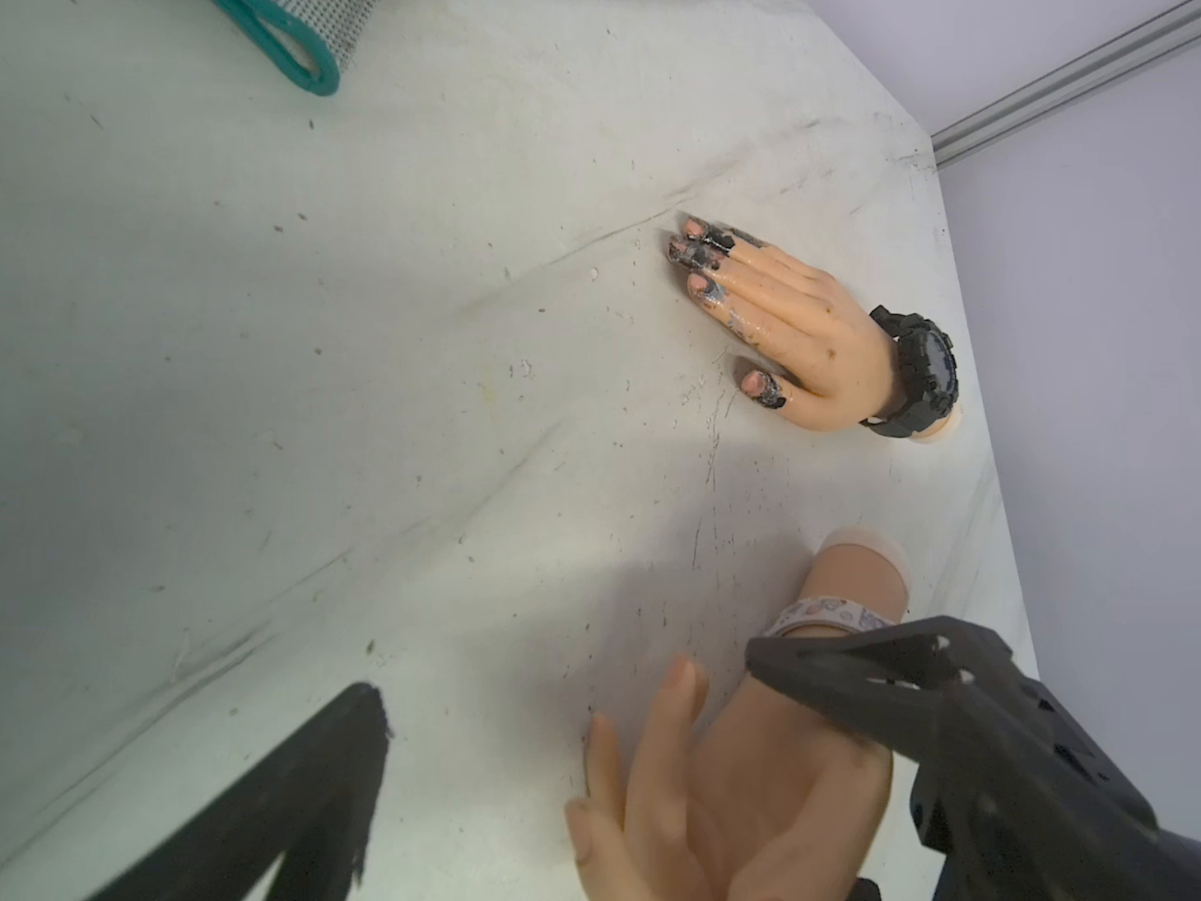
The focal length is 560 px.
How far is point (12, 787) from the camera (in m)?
0.102
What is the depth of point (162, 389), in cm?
12.7
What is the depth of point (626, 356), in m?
0.235
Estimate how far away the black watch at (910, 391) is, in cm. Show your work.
Physical span ≈ 7.0 cm
Edge pixels: (908, 436), (916, 314)
Span in pixels = sqrt((916 - 908)^2 + (436 - 314)^2) = 122 px
Depth = focal length * physical span / span in pixels = 560 * 7.0 / 122 = 32.1 cm
